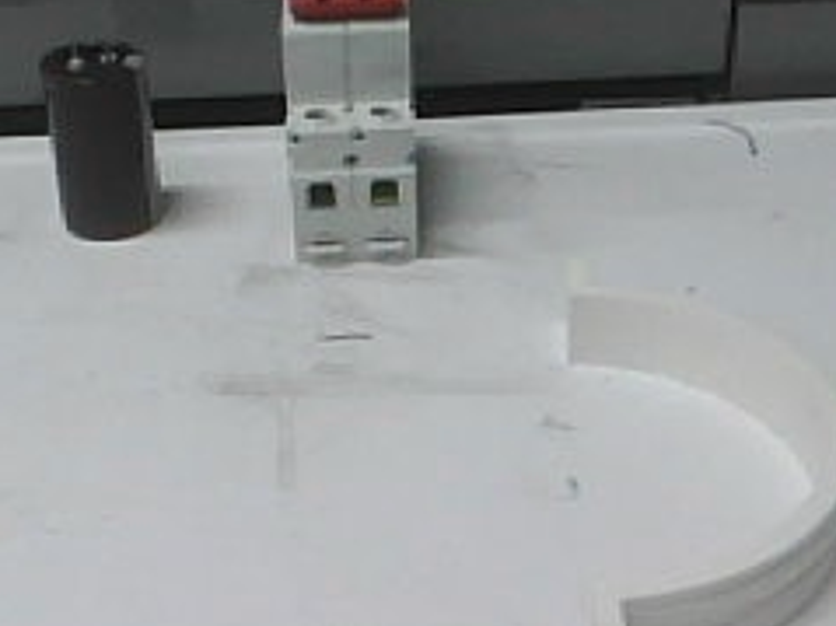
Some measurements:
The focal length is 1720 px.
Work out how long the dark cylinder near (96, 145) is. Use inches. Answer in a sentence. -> Judging from the image, the dark cylinder near (96, 145) is about 2.2 inches long.
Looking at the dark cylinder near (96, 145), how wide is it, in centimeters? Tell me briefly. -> The dark cylinder near (96, 145) is roughly 2.8 centimeters across.
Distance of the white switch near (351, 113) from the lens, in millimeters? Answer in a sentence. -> The distance between the lens and the white switch near (351, 113) is 469 millimeters.
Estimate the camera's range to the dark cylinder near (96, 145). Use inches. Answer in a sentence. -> The z-distance from the camera to the dark cylinder near (96, 145) is 19.2 inches.
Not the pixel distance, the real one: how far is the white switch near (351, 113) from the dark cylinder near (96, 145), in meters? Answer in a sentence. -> The straight-line distance between the white switch near (351, 113) and the dark cylinder near (96, 145) is 0.075 meters.
